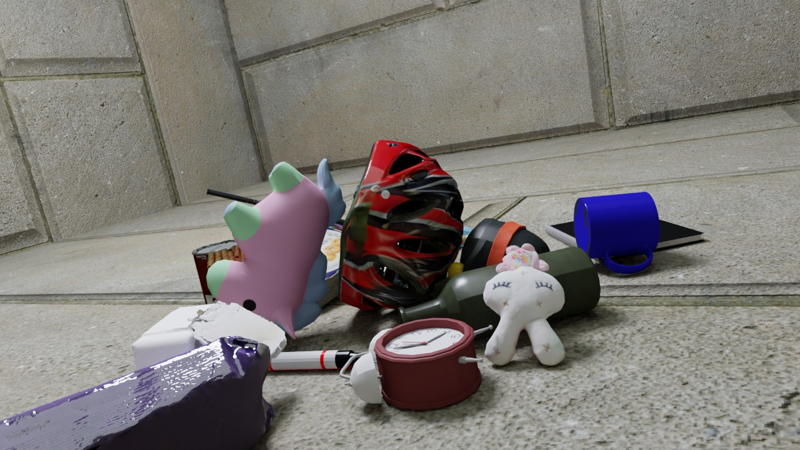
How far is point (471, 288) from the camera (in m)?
0.570
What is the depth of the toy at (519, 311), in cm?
54.6
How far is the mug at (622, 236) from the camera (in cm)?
72.9
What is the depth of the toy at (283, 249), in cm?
70.0
